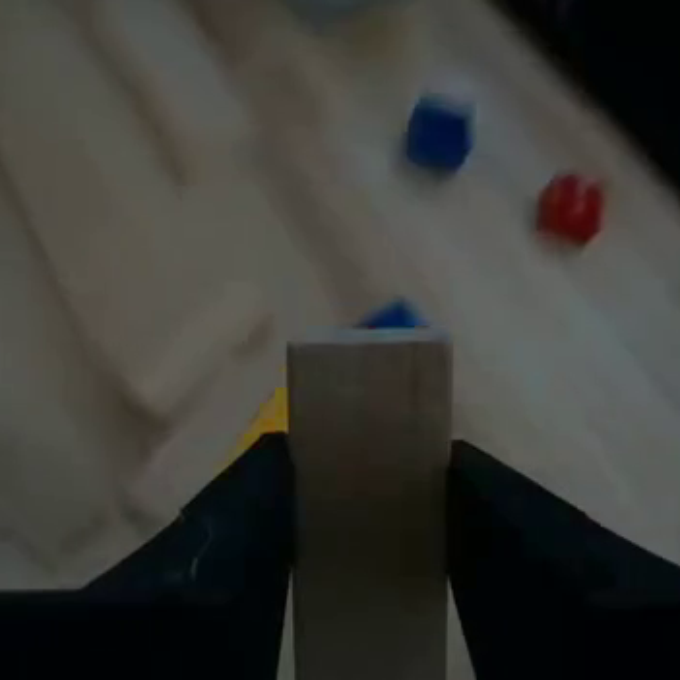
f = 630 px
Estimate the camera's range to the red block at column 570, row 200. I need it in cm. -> The depth is 36.1 cm.
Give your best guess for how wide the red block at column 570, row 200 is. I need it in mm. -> Approximately 36 mm.
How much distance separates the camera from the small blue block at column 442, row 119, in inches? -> The depth is 14.0 in.
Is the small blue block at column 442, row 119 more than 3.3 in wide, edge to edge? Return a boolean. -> false
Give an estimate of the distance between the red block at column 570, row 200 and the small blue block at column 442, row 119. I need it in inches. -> It's about 3.4 in.
